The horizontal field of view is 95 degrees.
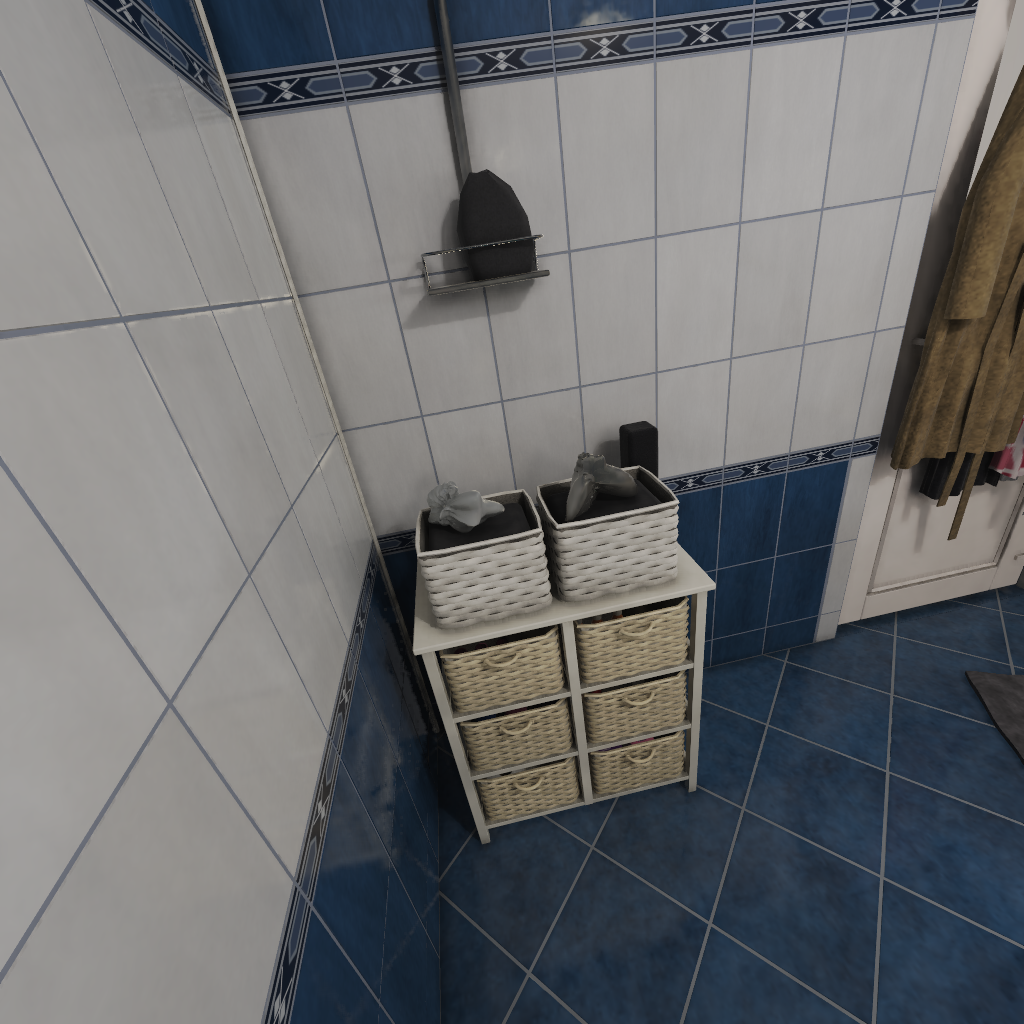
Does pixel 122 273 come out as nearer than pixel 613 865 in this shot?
Yes

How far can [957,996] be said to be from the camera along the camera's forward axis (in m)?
0.919

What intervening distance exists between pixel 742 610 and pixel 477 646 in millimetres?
977

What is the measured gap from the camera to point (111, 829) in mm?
328

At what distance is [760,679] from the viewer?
1.626 meters

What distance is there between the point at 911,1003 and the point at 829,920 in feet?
0.512

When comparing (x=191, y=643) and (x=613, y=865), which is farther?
(x=613, y=865)

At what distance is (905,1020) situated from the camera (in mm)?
902

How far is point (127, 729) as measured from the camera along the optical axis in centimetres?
35.8

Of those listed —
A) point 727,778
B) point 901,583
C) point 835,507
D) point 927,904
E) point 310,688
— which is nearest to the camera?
point 310,688

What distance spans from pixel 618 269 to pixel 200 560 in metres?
1.011

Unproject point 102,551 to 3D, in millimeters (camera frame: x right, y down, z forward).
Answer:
(-322, 31, 368)

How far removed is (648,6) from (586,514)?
0.959 metres

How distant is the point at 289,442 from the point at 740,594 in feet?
4.700

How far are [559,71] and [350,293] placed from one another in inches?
23.10

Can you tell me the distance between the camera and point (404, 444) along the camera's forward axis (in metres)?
1.172

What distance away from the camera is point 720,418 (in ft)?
4.171

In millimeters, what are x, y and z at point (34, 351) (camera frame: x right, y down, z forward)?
(-350, -118, 344)

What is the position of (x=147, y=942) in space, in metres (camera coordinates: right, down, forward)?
(-0.263, 0.310, 0.338)

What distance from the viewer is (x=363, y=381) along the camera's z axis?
3.582ft

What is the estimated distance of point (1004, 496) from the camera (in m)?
1.607

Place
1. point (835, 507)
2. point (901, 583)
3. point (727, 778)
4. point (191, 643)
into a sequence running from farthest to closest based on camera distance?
1. point (901, 583)
2. point (835, 507)
3. point (727, 778)
4. point (191, 643)

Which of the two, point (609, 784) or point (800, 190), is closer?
point (800, 190)
